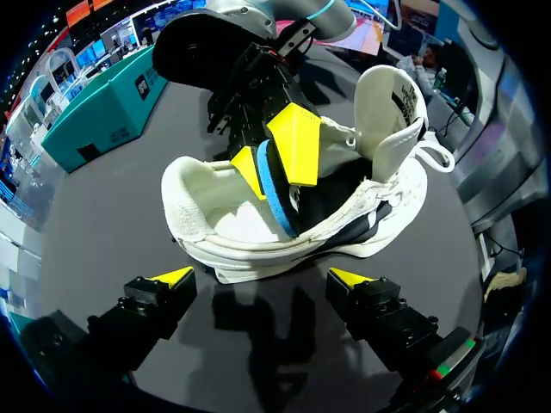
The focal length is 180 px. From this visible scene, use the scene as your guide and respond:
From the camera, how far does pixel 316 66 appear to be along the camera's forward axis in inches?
16.63

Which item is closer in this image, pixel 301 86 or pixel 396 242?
pixel 396 242

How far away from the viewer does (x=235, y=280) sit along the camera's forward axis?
169 millimetres

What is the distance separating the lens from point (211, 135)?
10.53 inches

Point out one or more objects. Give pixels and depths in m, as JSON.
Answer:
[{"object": "tongue", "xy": [389, 108], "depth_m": 0.086}]

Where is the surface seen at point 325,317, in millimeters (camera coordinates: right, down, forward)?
(57, 113, 155)

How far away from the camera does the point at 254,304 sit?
0.16m

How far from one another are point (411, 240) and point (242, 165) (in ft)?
0.75

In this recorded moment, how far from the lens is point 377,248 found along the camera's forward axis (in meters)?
0.17

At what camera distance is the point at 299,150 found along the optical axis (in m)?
0.08

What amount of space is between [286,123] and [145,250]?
0.700ft

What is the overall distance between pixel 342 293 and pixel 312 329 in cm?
10.3

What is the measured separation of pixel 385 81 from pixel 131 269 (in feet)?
0.99

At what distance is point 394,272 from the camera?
170 millimetres

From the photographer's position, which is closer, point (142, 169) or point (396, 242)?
point (396, 242)

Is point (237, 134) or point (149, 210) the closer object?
point (237, 134)

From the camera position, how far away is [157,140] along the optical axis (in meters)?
0.27

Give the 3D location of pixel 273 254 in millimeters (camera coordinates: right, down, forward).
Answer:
(2, 29, 106)
